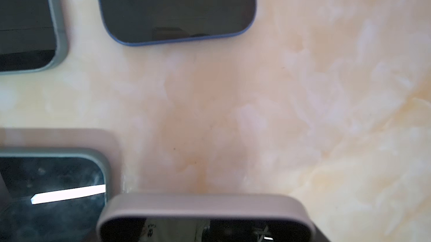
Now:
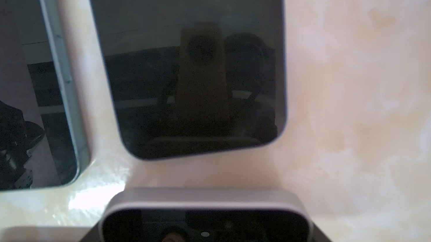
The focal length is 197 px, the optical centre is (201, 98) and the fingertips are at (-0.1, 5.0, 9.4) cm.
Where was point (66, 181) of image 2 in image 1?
[43, 63]
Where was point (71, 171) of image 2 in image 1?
[50, 51]
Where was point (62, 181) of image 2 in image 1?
[37, 62]
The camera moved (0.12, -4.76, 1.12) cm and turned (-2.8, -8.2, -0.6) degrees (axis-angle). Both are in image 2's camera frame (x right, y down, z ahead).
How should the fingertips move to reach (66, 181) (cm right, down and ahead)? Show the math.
In image 1: (43, 63)
Lens distortion: small
Corrected for the turn = (43, 63) rotated by (2.8, 8.2, 0.6) degrees = (84, 55)
Parallax in y = 55 - 181 = -126 px
Pixels from centre = 55 - 98 = -43 px
Depth = (focal length * move down - pixels from centre * move ahead) / parallax = (197 * (-4.76) - (-43) * 1.12) / (-126) = (-937.72 - (-48.16)) / (-126) = -889.56 / (-126) = 7.1 cm
Right of the camera: about -4.9 cm
Down from the camera: about 2.8 cm
Offset = (right, down, depth) - fingertips = (-4.9, 2.8, 7.1) - (-0.1, 5.0, 9.4) = (-4.8, -2.2, -2.3) cm
If I closed now, would that point be between the fingertips? no
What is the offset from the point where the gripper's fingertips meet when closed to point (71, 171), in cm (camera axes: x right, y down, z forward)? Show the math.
In image 1: (50, 51)
Lens distortion: small
Corrected for the turn = (50, 51) rotated by (2.8, 8.2, 0.6) degrees = (90, 44)
Parallax in y = 44 - 171 = -127 px
Pixels from centre = 44 - 98 = -54 px
Depth = (focal length * move down - pixels from centre * move ahead) / parallax = (197 * (-4.76) - (-54) * 1.12) / (-127) = (-937.72 - (-60.48)) / (-127) = -877.24 / (-127) = 6.9 cm
Right of the camera: about -4.6 cm
Down from the camera: about 2.4 cm
Offset = (right, down, depth) - fingertips = (-4.6, 2.4, 6.9) - (-0.1, 5.0, 9.4) = (-4.5, -2.6, -2.5) cm
If I closed now, would that point be between the fingertips? no
